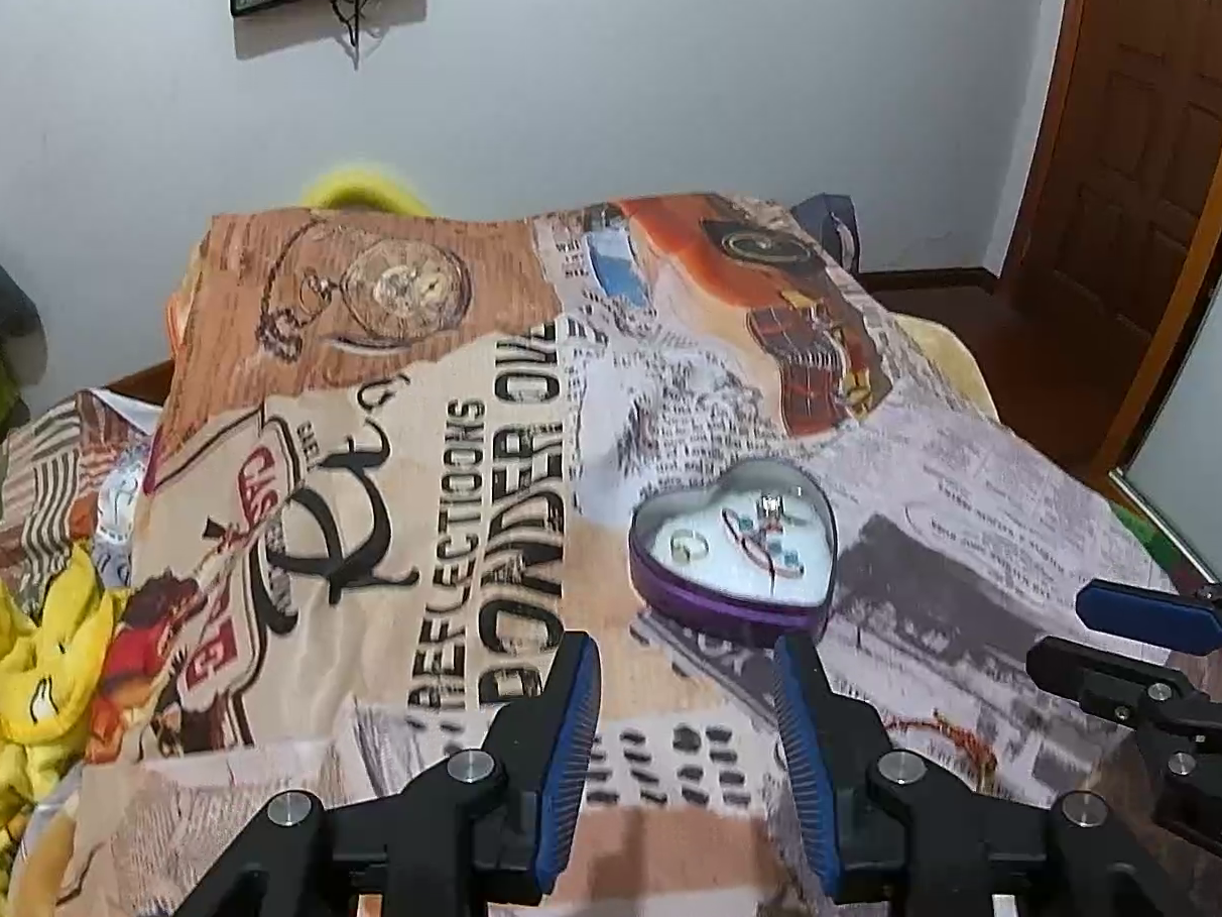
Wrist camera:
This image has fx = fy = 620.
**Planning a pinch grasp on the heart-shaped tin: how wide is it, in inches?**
3.8 inches.

